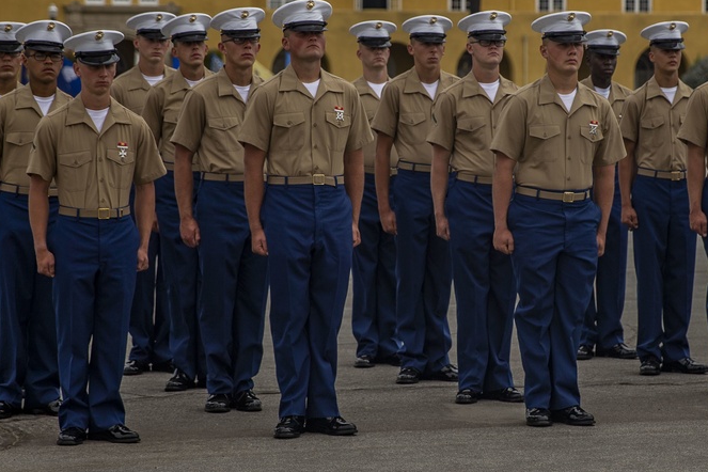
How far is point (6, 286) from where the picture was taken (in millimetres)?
9221

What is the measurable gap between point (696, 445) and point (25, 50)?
4415 millimetres

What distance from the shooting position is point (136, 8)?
2390 inches

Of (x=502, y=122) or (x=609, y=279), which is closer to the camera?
(x=502, y=122)

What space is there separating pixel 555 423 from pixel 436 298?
84.4 inches

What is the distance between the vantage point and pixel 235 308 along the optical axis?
9.76 meters

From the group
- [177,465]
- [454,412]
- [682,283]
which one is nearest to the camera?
[177,465]

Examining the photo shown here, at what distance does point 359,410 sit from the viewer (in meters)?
9.50

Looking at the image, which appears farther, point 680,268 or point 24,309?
point 680,268

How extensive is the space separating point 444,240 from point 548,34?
214 cm

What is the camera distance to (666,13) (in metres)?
64.3

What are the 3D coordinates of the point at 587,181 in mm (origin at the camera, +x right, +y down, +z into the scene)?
(1354, -318, 9139)

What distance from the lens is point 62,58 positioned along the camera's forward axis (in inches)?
382

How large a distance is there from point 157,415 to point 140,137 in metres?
1.72

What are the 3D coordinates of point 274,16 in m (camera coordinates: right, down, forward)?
(-0.43, -1.19, 8.60)

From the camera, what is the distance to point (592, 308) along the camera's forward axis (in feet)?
39.3

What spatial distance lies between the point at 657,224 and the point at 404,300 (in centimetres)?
189

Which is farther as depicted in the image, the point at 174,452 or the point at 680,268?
the point at 680,268

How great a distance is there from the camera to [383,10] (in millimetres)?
63164

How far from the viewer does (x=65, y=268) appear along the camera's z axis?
8.49 metres

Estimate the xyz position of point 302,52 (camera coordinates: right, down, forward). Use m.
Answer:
(-0.28, -1.01, 8.76)

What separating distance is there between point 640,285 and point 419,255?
62.7 inches

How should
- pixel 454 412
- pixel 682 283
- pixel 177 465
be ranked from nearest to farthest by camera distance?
pixel 177 465, pixel 454 412, pixel 682 283
